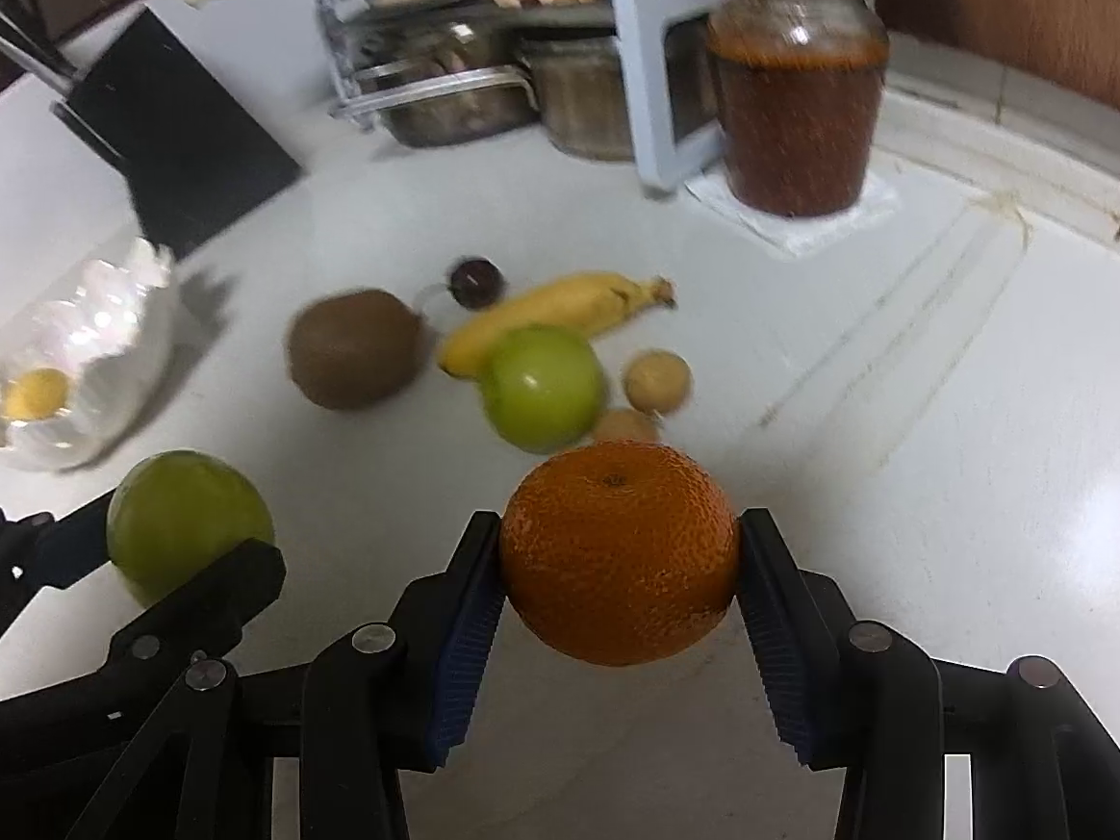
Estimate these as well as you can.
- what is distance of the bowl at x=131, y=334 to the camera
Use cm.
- 25.0 cm
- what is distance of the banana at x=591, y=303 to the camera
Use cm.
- 25.9 cm
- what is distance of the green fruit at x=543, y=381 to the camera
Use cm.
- 20.8 cm
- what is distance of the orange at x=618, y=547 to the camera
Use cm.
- 9.7 cm
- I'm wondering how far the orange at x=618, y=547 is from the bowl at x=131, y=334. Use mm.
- 317 mm
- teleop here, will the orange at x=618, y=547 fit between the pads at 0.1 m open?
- Yes
